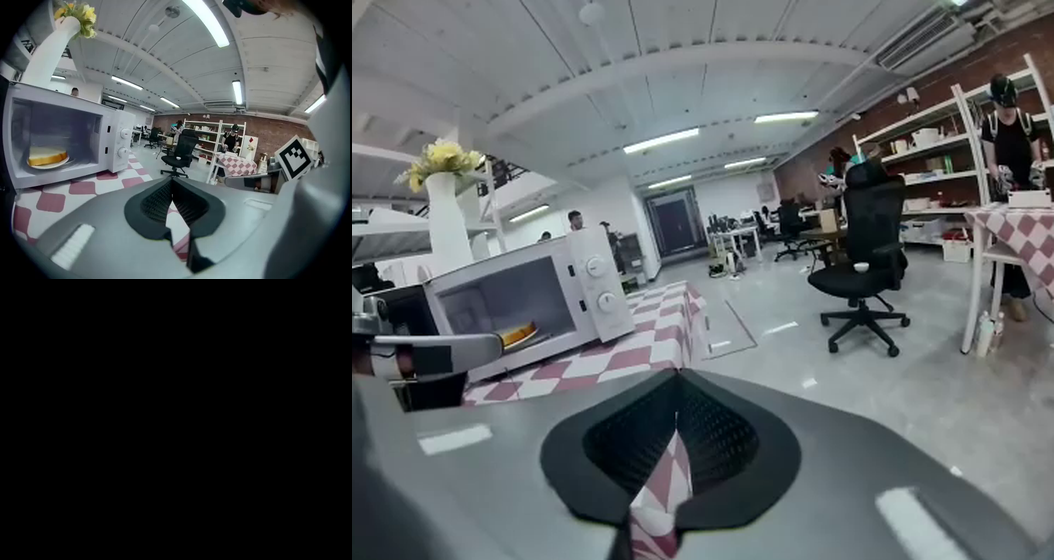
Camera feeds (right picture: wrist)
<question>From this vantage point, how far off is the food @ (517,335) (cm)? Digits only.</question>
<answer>36.2</answer>
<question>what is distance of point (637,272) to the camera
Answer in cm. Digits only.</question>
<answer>450.6</answer>
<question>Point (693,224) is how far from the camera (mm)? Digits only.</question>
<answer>5166</answer>
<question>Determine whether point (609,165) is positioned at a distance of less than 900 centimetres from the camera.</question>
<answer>Yes</answer>
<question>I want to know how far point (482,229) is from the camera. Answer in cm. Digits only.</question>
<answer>106.5</answer>
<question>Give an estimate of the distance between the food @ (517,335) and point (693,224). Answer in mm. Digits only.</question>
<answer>5033</answer>
